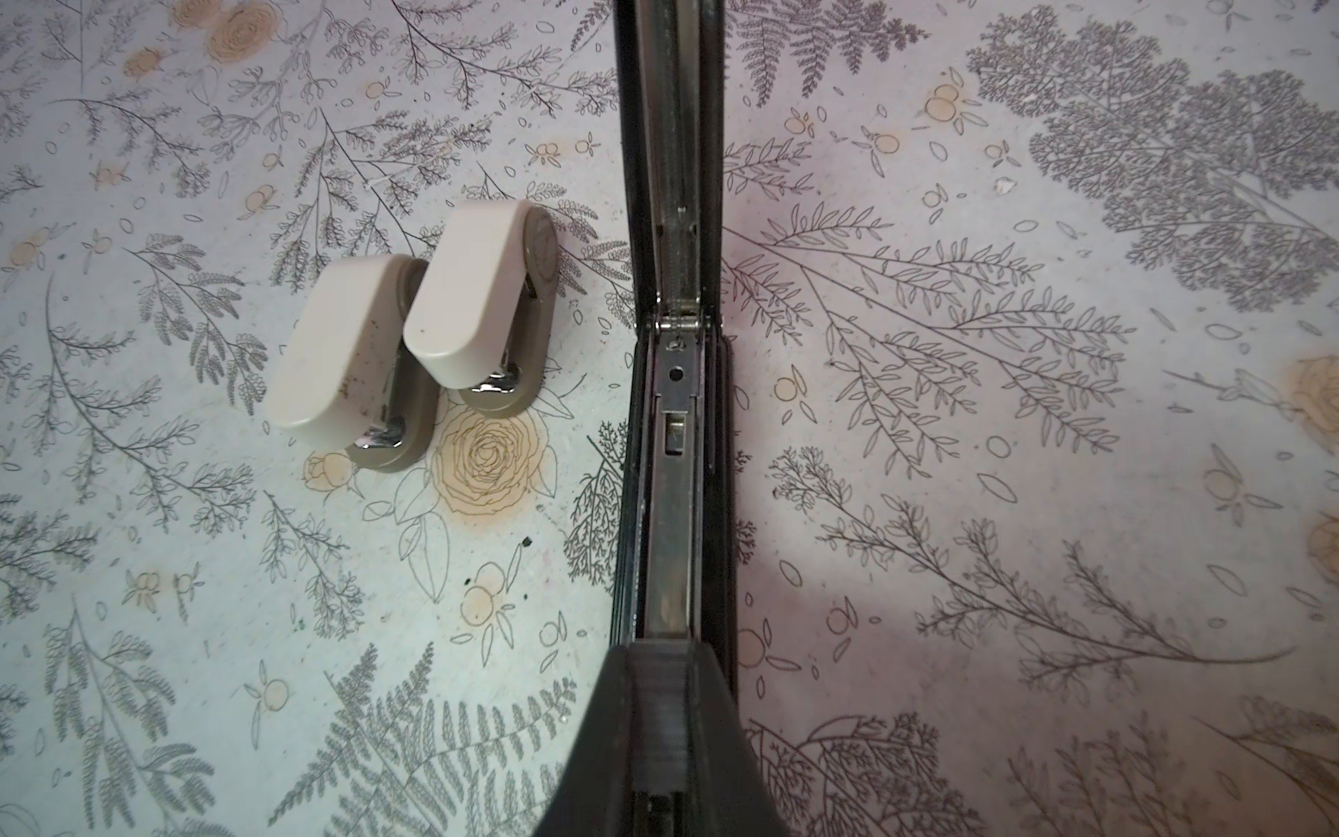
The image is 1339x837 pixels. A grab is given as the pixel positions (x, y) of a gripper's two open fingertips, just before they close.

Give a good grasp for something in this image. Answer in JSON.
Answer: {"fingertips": [[508, 433], [557, 210]]}

